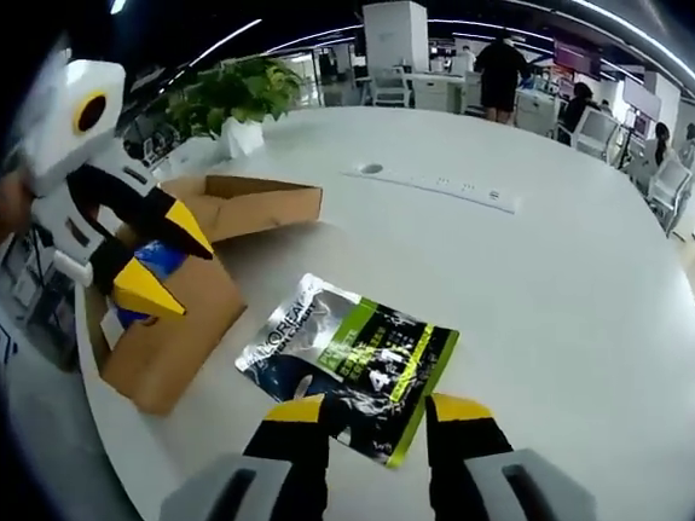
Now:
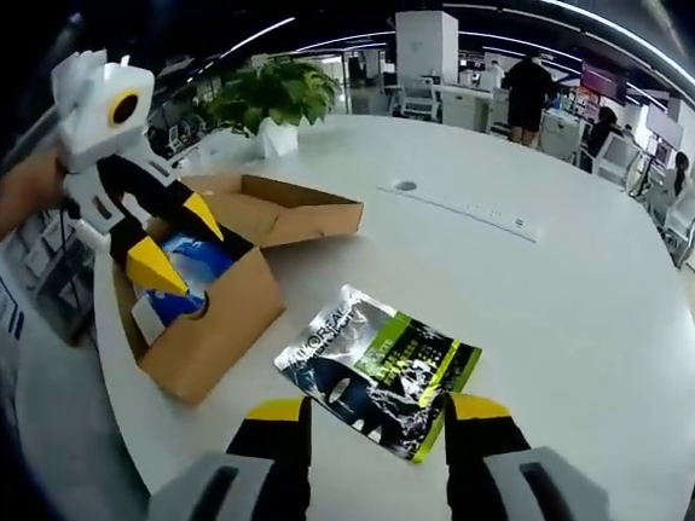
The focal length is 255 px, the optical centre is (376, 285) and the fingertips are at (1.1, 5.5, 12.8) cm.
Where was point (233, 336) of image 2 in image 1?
[193, 339]
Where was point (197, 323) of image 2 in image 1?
[153, 328]
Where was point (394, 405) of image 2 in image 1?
[363, 402]
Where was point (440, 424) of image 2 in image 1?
[417, 423]
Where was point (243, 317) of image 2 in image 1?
[200, 318]
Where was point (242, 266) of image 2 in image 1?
[191, 265]
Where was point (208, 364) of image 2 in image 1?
[172, 371]
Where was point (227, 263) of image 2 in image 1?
[178, 262]
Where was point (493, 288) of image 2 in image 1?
[469, 264]
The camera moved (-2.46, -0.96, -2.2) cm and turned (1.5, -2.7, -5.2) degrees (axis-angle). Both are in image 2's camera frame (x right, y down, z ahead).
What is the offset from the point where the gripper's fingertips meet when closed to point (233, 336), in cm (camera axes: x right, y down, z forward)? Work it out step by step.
In image 1: (193, 339)
Lens distortion: too large to triangulate
Estimated depth ~ 21.2 cm
Right of the camera ~ -13.5 cm
Down from the camera ~ 4.9 cm
Offset = (right, down, depth) - fingertips = (-13.5, 4.9, 21.2) - (1.1, 5.5, 12.8) = (-14.6, -0.6, 8.4) cm
Between the fingers? no
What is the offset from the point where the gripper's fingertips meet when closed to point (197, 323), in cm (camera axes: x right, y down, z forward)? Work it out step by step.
In image 1: (153, 328)
Lens distortion: too large to triangulate
Estimated depth ~ 17.1 cm
Right of the camera ~ -14.7 cm
Down from the camera ~ 3.1 cm
Offset = (right, down, depth) - fingertips = (-14.7, 3.1, 17.1) - (1.1, 5.5, 12.8) = (-15.8, -2.4, 4.3) cm
Between the fingers? no
